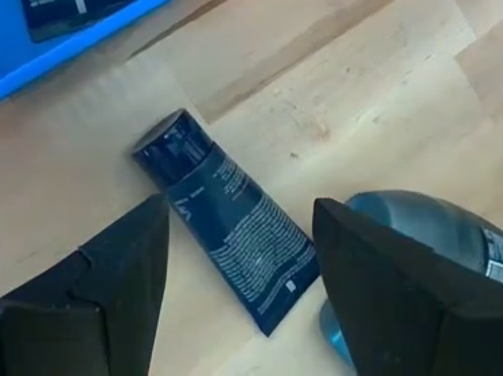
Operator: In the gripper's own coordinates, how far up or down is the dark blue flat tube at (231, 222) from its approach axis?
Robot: down: 4 centimeters
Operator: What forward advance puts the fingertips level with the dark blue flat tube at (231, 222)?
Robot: 6 centimeters
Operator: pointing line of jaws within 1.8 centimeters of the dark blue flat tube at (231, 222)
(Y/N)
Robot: N
